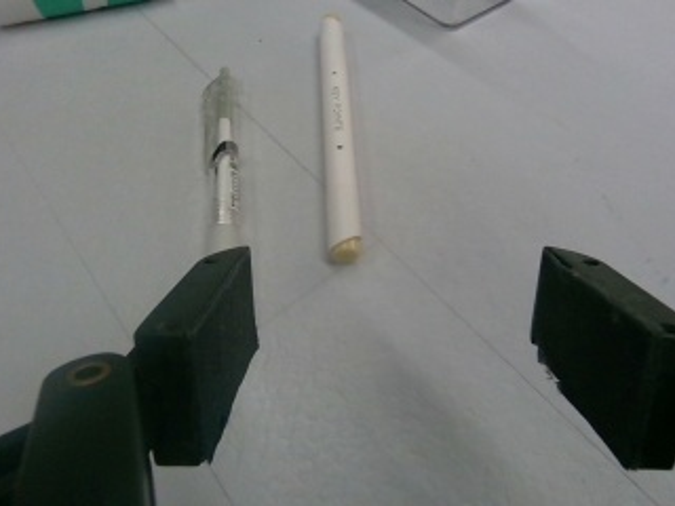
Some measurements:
Between the white stick at column 340, row 135 and the point at column 197, row 81, what's closest to the camera? Use a full sentence. -> Between the white stick at column 340, row 135 and the point at column 197, row 81, the one that comes first in depth is the white stick at column 340, row 135.
Let me know the depth of the point at column 418, row 203. Use a full sentence. -> The point at column 418, row 203 has a depth from the camera of 18.8 centimeters.
I'm trying to figure out if the point at column 224, row 294 or the point at column 642, row 123 is closer to the camera. Which? Use a full sentence. -> Of the point at column 224, row 294 and the point at column 642, row 123, the one in front from the camera's view is the point at column 224, row 294.
How much distance separates the camera from the point at column 281, row 154? Use a full sentence. -> From where the picture was taken, the point at column 281, row 154 is about 20.2 centimeters away.
Report the point-to-point distance between the point at column 642, row 123 and the white stick at column 340, row 135. Use a full sentence. -> Measured in 3D, the distance from the point at column 642, row 123 to the white stick at column 340, row 135 is 14.6 centimeters.
Can you tell how far the point at column 62, row 83 is from the camera? Use a full sentence. -> From the lens, the point at column 62, row 83 is about 23.0 centimeters away.
What's the range from the camera to the point at column 384, row 262? Use a full sentence. -> In camera coordinates, the point at column 384, row 262 has a depth of 17.3 centimeters.
